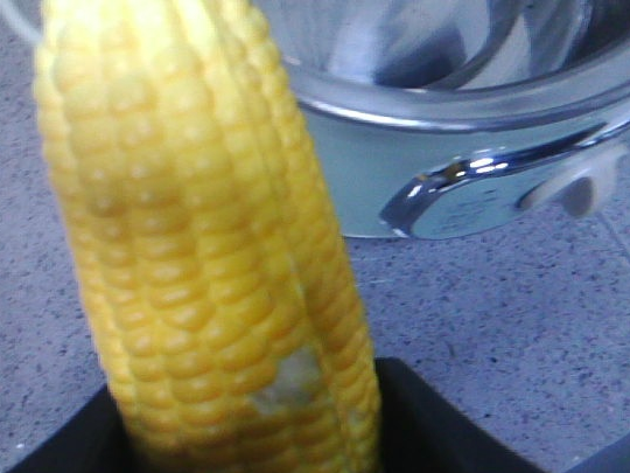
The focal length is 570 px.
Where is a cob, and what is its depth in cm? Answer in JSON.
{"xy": [218, 294], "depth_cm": 8.1}
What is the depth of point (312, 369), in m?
0.09
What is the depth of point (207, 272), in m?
0.08
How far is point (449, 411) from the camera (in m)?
0.09
